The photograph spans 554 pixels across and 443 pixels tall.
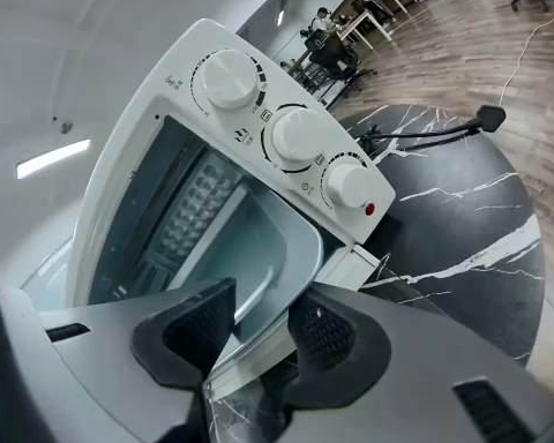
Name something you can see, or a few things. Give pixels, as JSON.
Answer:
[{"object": "pale grey metal baking tray", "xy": [269, 248]}, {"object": "ribbed fitting", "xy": [185, 203]}]

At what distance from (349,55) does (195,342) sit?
3131 millimetres

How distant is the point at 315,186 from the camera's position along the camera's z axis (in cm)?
13.8

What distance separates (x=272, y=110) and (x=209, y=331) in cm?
14.6

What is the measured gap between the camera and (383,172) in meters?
0.23

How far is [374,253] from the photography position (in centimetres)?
18.9

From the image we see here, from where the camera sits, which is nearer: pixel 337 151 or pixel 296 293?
pixel 296 293

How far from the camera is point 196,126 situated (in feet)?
0.33

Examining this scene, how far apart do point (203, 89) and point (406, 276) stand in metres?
0.23

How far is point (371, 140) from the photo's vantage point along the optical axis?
0.902 ft

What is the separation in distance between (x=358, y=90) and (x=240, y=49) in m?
3.01

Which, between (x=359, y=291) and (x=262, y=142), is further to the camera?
(x=359, y=291)

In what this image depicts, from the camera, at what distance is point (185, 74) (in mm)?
82

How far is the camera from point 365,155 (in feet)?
0.47

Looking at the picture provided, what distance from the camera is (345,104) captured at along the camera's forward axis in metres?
2.22

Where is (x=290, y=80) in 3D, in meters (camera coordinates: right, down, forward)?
(0.012, -0.102, 0.103)

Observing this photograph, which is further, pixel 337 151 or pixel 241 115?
pixel 337 151

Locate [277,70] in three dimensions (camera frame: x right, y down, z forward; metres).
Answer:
(0.003, -0.107, 0.098)
